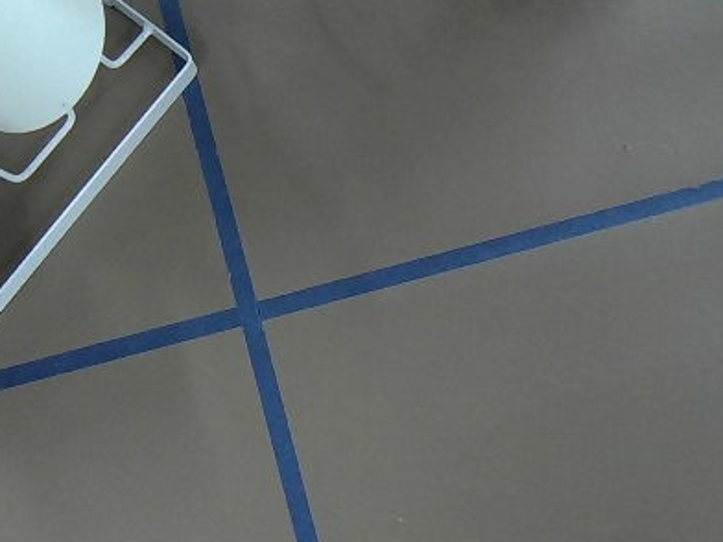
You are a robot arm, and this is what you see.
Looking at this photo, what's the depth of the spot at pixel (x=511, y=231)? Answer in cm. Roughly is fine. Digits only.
43
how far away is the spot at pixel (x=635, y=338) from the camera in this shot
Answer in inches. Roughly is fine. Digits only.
16
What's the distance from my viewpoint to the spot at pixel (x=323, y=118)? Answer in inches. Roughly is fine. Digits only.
17
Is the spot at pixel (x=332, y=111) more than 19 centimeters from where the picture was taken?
yes
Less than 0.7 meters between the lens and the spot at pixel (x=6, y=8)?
yes
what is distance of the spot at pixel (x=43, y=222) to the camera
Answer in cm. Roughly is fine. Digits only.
43
